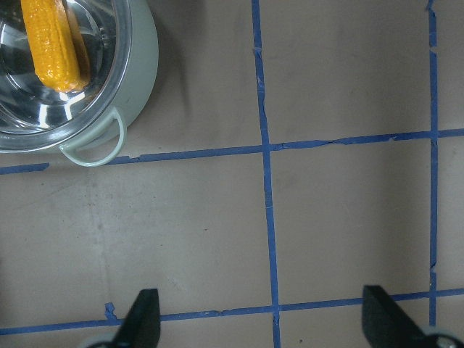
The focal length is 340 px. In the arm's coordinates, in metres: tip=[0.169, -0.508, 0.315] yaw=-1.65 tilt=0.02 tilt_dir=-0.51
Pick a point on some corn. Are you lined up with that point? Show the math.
Corn: at (46, 18)
Going straight down, the gripper lands at: (241, 198)
Offset right in the image ≈ -0.208 m
Offset up in the image ≈ 0.214 m
Image right, in the arm's axes = (cos(yaw), sin(yaw)) = (cos(-1.65), sin(-1.65)) = (-0.079, -0.997)
Image up, in the arm's axes = (-sin(yaw), cos(yaw)) = (0.997, -0.079)
Move = offset right × image right + offset up × image up = -0.208 × (-0.079, -0.997) + 0.214 × (0.997, -0.079) = (0.230, 0.190) m
Target = tip + move = (0.169, -0.508) + (0.230, 0.190) = (0.399, -0.318) m
Distance to move = √(0.230² + 0.190²) = 0.298 m
Lined up (within 0.02 m)? 0.298 ≥ 0.02, so no
